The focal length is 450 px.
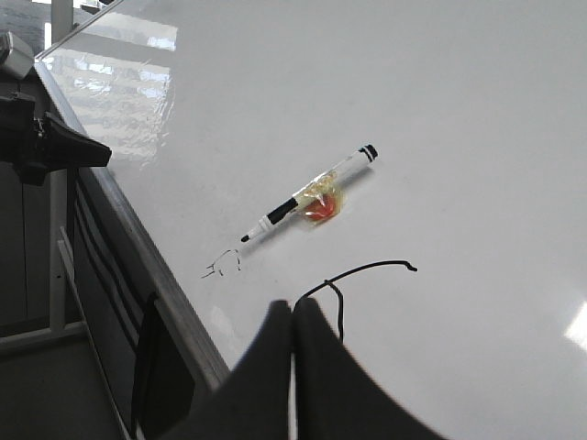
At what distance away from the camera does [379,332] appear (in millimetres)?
316

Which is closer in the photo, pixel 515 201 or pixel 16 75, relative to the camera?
pixel 515 201

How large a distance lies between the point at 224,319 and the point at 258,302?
0.03 metres

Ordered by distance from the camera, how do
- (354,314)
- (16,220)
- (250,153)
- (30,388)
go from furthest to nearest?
(30,388), (16,220), (250,153), (354,314)

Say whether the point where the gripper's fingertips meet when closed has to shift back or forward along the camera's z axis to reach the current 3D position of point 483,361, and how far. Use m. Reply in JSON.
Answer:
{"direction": "forward", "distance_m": 0.163}

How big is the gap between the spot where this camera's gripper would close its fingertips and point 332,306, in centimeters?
23.0

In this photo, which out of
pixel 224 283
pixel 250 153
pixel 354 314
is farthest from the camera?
pixel 250 153

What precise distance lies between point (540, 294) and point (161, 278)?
312mm

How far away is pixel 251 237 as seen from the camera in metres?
0.41

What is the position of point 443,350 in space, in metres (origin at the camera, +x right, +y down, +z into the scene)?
(0.095, 0.091, 0.293)

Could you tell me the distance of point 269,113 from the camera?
0.50m

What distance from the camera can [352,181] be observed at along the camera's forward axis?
1.330 ft

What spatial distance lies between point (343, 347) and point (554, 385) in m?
0.23

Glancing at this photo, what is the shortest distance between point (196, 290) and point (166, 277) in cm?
4.0

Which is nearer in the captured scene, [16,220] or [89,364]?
[16,220]

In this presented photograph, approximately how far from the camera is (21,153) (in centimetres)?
41.3

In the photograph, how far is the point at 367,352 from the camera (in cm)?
31.1

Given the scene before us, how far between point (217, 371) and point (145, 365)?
287 mm

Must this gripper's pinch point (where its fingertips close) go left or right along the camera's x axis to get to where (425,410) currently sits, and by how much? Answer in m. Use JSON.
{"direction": "right", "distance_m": 0.078}

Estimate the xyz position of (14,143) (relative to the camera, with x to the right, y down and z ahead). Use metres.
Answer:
(-0.256, -0.061, 0.410)

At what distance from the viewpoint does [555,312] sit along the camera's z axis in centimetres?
28.1

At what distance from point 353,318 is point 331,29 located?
36.1 centimetres

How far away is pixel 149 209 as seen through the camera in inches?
19.43

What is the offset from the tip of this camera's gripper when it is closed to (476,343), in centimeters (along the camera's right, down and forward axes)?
(11.3, 5.3, 17.1)

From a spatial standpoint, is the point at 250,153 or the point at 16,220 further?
the point at 16,220

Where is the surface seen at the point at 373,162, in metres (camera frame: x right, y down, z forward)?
(0.069, -0.043, 0.407)

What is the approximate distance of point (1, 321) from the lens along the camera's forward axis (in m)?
1.19
